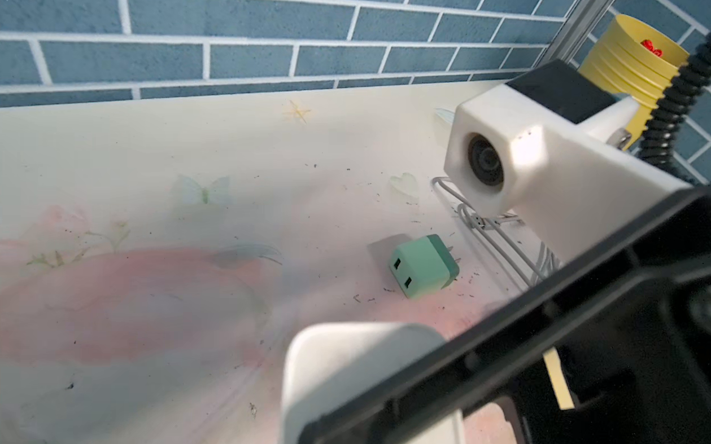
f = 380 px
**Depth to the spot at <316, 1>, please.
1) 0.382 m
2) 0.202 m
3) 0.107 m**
1

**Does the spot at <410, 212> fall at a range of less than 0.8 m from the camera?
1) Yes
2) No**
1

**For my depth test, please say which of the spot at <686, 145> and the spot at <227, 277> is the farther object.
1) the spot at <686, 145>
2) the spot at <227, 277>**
1

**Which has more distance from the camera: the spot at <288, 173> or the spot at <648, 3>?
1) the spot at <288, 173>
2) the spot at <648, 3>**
2

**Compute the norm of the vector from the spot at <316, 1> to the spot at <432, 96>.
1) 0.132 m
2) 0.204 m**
2

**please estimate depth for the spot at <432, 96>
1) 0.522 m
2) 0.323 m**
1

